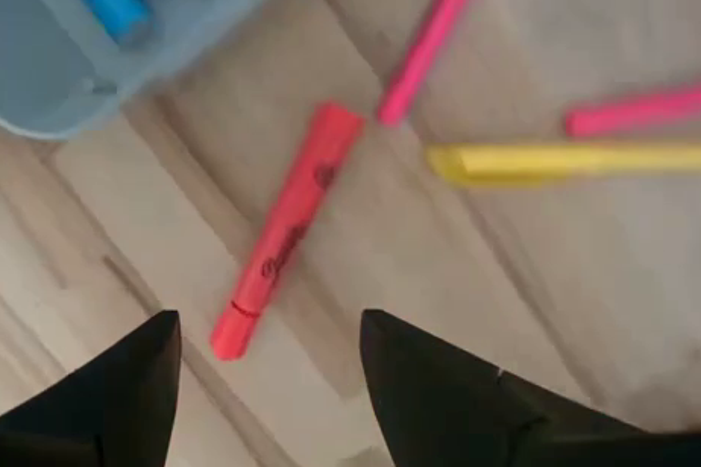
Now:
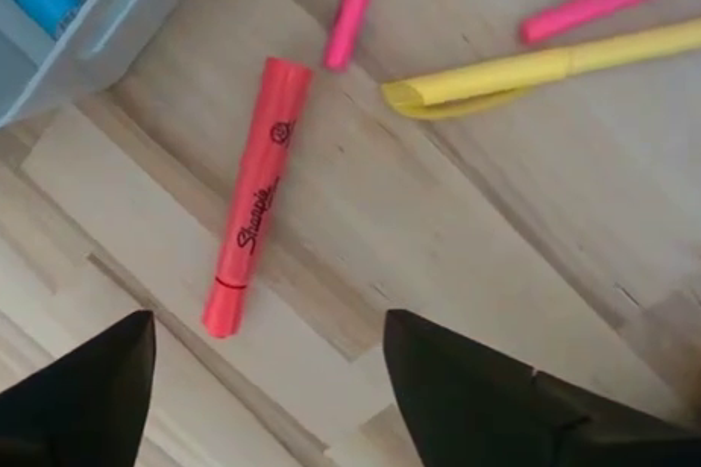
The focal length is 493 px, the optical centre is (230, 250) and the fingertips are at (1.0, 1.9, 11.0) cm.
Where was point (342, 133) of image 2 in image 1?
[379, 183]
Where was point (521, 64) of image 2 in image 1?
[561, 154]
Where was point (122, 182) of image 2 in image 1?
[151, 191]
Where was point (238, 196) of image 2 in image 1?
[270, 227]
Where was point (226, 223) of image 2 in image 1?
[251, 250]
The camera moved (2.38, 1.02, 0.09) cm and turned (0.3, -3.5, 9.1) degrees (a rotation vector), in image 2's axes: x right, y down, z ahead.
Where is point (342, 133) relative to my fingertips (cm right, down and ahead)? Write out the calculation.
In image 1: (379, 183)
Lens distortion: small
Corrected for the turn = (379, 183) rotated by (-0.3, 3.5, -9.1) degrees = (400, 159)
Parallax in x = 400 - 342 = 58 px
Pixels from centre = 400 - 230 = 170 px
Depth = (focal length * move right - pixels from centre * move ahead) / parallax = (493 * 2.38 - 170 * 0.09) / 58 = (1173.34 - 15.3) / 58 = 1158.04 / 58 = 20.0 cm
Right of the camera = (x - centre x) * depth / focal length = (342 - 230) * 20.0 / 493 = 4.5 cm
Down from the camera = (y - centre y) * depth / focal length = (133 - 250) * 20.0 / 493 = -4.7 cm
Offset = (right, down, depth) - fingertips = (4.5, -4.7, 20.0) - (1.0, 1.9, 11.0) = (3.5, -6.6, 9.0) cm
Between the fingers? no
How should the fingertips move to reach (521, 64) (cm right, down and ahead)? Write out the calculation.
In image 1: (561, 154)
Lens distortion: small
Corrected for the turn = (561, 154) rotated by (-0.3, 3.5, -9.1) degrees = (586, 97)
Parallax in x = 586 - 521 = 65 px
Pixels from centre = 586 - 230 = 356 px
Depth = (focal length * move right - pixels from centre * move ahead) / parallax = (493 * 2.38 - 356 * 0.09) / 65 = (1173.34 - 32.04) / 65 = 1141.3 / 65 = 17.6 cm
Right of the camera ≈ 10.6 cm
Down from the camera ≈ -6.7 cm
Offset = (right, down, depth) - fingertips = (10.6, -6.7, 17.6) - (1.0, 1.9, 11.0) = (9.6, -8.6, 6.6) cm
Between the fingers? no
